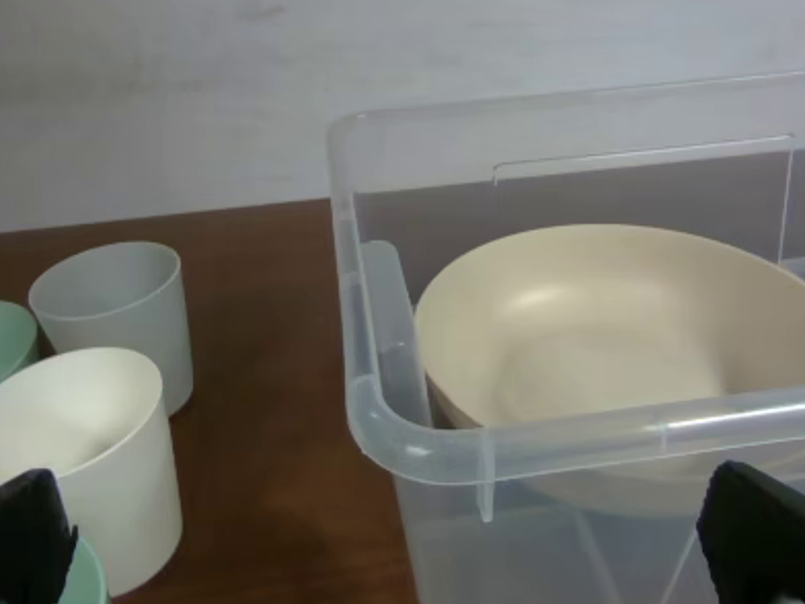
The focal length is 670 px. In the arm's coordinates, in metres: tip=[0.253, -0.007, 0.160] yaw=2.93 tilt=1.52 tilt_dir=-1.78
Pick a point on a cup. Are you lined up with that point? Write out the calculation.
Cup: at (87, 319)
Going straight down, the gripper lands: below the picture
Gap right in the picture ≈ -0.153 m
Gap up in the picture ≈ 0.199 m
Picture right, in the arm's axes = (cos(yaw), sin(yaw)) = (cos(2.93), sin(2.93)) = (-0.978, 0.210)
Picture up, in the arm's axes = (-sin(yaw), cos(yaw)) = (-0.210, -0.978)
Move = gap right × picture right + gap up × picture up = -0.153 × (-0.978, 0.210) + 0.199 × (-0.210, -0.978) = (0.108, -0.227) m
New position = tip + move = (0.253, -0.007) + (0.108, -0.227) = (0.361, -0.234) m
Length of the move = √(0.108² + (-0.227)²) = 0.251 m
Lined up (within 0.02 m)? 0.251 ≥ 0.02, so no
